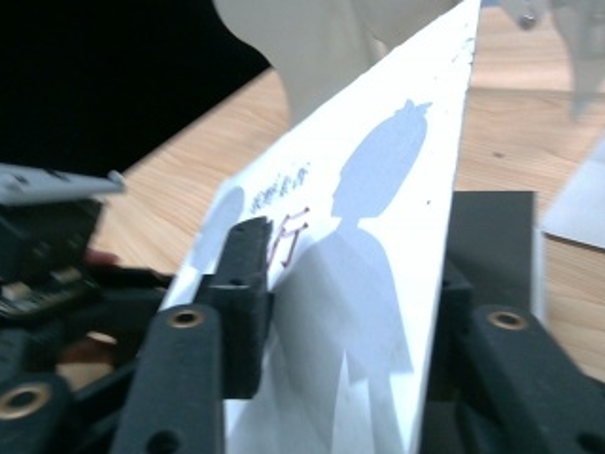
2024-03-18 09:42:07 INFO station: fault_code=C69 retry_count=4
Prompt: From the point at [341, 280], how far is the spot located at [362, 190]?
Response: ~2.5cm

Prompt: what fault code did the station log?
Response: The station logged fault code C69.

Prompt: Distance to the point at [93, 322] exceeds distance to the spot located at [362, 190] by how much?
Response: ~9.3cm

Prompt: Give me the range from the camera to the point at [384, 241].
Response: ~8.7cm

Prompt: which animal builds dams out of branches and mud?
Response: The beaver

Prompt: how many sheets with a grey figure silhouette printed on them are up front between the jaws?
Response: There is one.

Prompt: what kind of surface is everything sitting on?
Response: Light wood-grain tabletop

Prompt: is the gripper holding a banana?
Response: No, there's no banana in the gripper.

